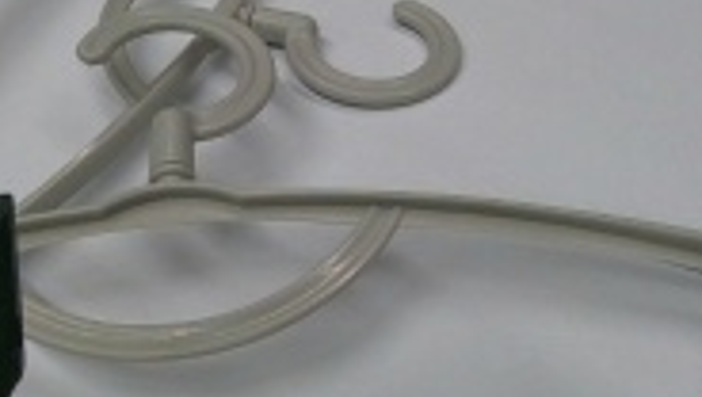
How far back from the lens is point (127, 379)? 8.4 in
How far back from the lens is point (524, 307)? 9.0 in
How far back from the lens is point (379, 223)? 8.9 in
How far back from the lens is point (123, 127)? 10.7 in
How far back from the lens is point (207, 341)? 7.9 in
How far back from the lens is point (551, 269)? 9.4 in
